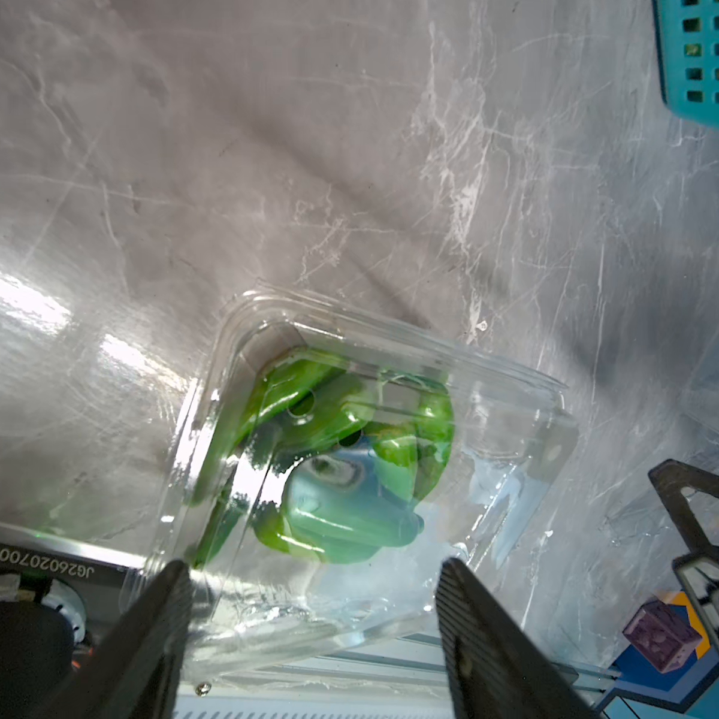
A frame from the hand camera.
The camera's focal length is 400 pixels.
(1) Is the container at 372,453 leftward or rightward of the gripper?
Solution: Compared with the jaws, the container at 372,453 is off to the right.
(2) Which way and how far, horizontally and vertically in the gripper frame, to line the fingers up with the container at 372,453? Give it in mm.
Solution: The in-plane displacement from the gripper axis to the container at 372,453 amounts to 25 millimetres right and 34 millimetres down.
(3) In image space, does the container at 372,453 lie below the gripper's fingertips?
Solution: No.
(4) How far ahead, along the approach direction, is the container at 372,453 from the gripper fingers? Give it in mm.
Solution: The approach-axis offset between the TCP and the container at 372,453 is 84 millimetres.
